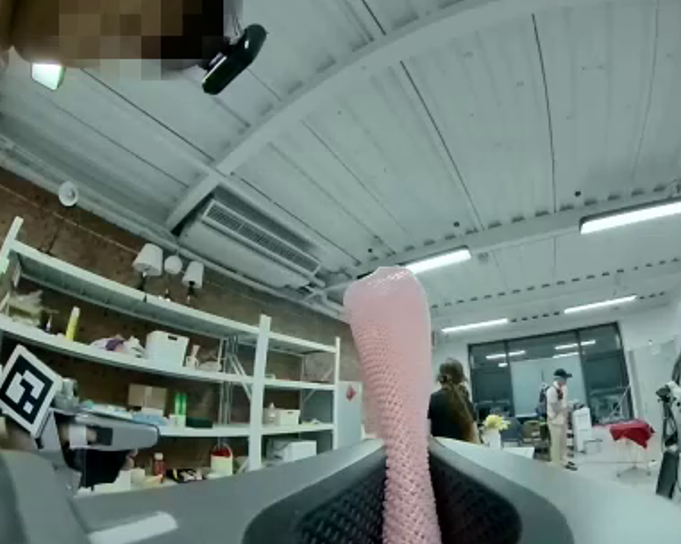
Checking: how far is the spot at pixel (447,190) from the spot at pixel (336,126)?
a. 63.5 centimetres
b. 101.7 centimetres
b
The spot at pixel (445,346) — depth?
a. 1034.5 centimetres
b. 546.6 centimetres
b
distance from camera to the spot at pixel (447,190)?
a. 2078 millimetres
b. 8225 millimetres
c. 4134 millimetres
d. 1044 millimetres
a
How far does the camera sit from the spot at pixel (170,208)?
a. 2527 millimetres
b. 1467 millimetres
a
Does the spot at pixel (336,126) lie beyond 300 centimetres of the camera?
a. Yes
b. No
b
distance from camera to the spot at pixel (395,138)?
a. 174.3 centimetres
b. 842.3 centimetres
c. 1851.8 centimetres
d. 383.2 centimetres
a
